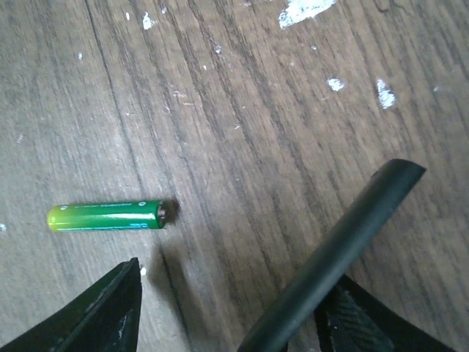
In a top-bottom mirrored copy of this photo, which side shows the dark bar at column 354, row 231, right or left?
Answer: right
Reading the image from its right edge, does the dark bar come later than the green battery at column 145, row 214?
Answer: no
